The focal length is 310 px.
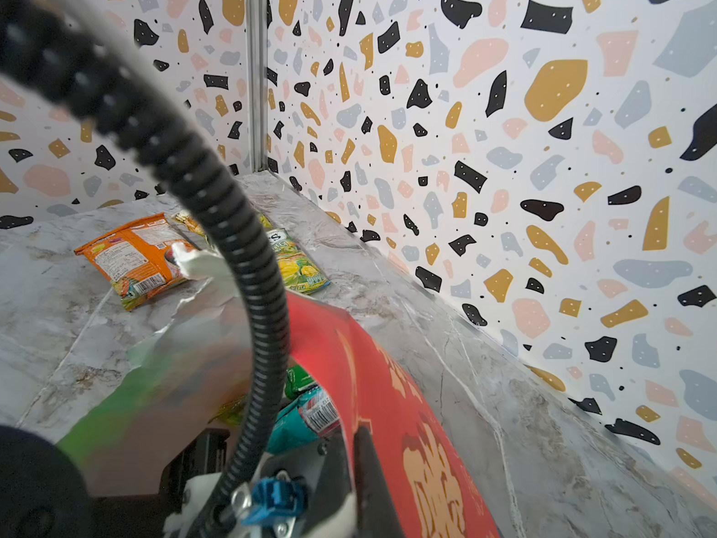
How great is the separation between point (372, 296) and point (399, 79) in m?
0.327

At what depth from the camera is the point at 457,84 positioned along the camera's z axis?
435 millimetres

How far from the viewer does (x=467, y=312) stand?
555 millimetres

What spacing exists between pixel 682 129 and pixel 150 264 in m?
0.639

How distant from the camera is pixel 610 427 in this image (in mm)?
454

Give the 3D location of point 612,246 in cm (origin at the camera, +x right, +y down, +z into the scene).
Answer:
(31.0, -2.5, 38.3)

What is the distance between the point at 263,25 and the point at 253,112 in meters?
0.161

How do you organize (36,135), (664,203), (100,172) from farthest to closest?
(100,172) > (36,135) > (664,203)

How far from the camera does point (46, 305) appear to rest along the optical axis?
1.273ft

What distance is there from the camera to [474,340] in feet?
1.641

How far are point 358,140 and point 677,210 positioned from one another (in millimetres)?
454

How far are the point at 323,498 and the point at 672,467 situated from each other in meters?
0.586

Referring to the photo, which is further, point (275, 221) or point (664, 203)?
point (275, 221)

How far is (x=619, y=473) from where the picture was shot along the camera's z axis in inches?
15.26

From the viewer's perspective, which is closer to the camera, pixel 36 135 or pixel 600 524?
pixel 600 524

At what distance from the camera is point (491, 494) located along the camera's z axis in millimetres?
342

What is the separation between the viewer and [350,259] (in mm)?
585

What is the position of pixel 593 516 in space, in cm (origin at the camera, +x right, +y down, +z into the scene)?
(26.0, 25.6, 34.7)

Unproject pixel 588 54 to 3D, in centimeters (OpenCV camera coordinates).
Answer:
(24.8, -21.6, 33.8)

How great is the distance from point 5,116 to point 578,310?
88.9 cm

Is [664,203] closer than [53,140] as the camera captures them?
Yes

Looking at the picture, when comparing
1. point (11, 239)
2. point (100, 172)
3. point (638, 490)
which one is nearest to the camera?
point (638, 490)

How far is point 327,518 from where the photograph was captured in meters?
0.063
